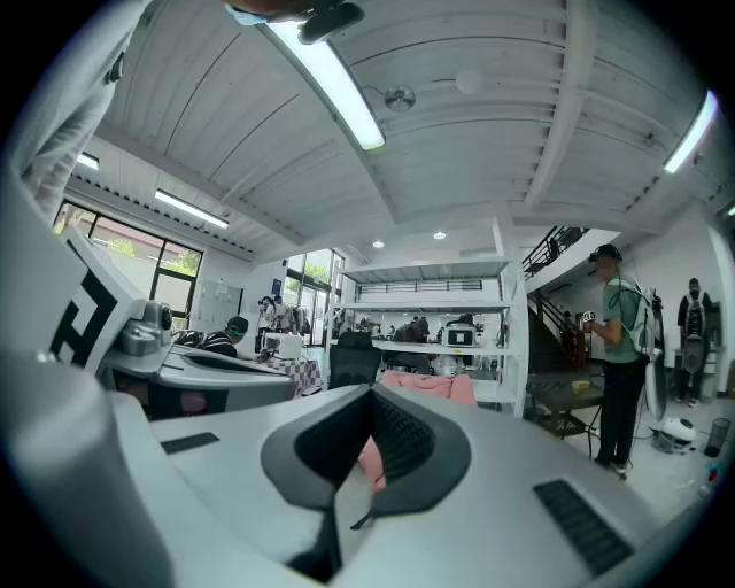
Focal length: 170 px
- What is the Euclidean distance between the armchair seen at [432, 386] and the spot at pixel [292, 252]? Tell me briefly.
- Estimated: 3.49m.
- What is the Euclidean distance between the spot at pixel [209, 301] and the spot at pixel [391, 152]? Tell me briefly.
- Estimated: 4.06m.
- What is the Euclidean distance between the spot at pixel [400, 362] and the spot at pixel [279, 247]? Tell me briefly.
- Estimated: 3.42m.
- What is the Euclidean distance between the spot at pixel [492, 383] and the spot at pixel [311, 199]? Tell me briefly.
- Estimated: 3.29m.
